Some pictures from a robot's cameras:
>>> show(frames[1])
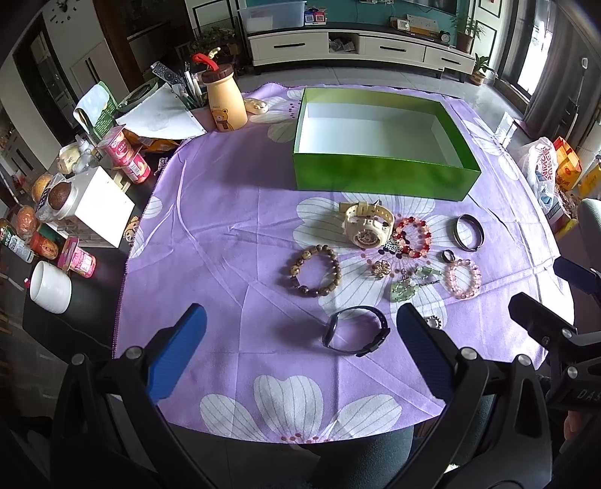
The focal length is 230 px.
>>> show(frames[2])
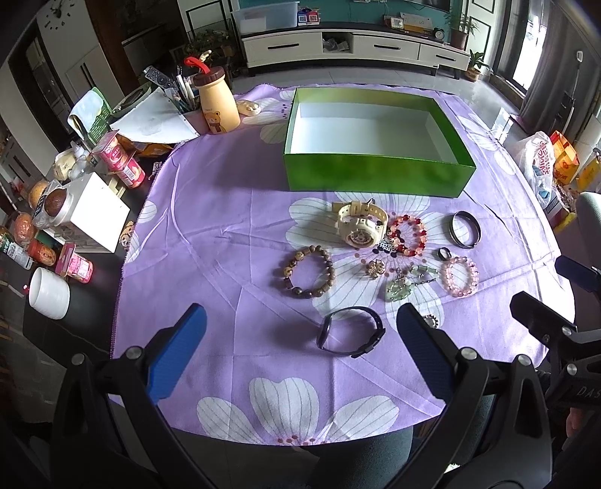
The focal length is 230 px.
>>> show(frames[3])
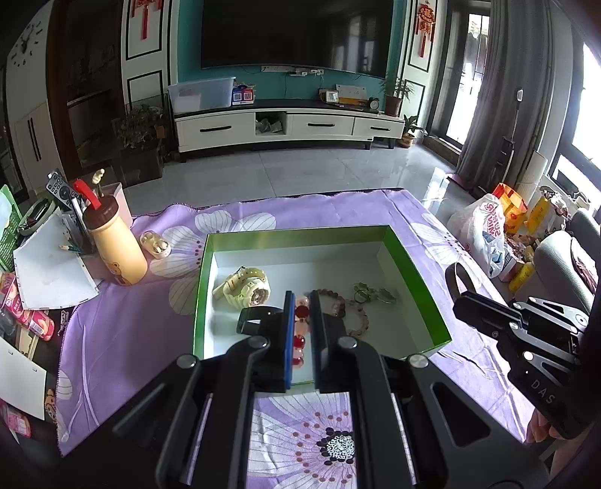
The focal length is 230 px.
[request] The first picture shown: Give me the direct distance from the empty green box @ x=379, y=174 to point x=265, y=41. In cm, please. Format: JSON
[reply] {"result_cm": 173.4}
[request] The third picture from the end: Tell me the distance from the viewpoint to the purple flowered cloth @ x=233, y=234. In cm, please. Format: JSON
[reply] {"result_cm": 31.2}
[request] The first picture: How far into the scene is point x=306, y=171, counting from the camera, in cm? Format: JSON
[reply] {"result_cm": 30.4}
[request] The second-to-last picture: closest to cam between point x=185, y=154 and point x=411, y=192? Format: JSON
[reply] {"result": "point x=411, y=192"}
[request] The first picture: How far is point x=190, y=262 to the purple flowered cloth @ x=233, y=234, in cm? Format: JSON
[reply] {"result_cm": 7.4}
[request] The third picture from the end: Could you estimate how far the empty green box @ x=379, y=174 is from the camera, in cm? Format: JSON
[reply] {"result_cm": 29.1}
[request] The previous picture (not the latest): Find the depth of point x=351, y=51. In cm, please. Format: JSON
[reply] {"result_cm": 136.9}
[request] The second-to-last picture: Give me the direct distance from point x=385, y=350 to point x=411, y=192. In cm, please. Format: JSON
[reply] {"result_cm": 22.7}
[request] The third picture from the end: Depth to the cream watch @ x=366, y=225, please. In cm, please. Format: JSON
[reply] {"result_cm": 25.9}
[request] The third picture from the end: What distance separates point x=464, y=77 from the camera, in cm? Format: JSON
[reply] {"result_cm": 142.5}
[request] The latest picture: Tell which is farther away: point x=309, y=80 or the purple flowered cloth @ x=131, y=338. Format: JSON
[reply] {"result": "point x=309, y=80"}
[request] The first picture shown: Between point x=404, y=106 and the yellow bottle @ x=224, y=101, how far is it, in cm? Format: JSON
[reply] {"result_cm": 35.3}
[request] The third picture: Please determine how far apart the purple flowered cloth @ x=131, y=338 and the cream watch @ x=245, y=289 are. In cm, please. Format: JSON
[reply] {"result_cm": 18.9}
